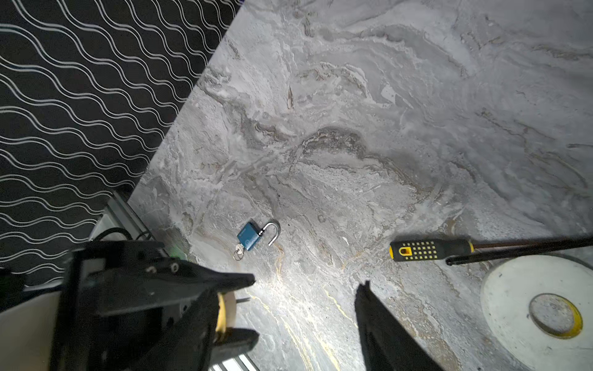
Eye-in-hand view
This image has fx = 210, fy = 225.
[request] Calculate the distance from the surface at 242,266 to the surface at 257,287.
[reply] 4.6 cm
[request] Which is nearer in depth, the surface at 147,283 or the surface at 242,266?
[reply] the surface at 147,283
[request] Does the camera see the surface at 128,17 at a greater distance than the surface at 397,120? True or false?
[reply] true
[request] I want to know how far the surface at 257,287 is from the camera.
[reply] 36.8 cm
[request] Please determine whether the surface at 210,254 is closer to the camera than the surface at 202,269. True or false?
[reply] false
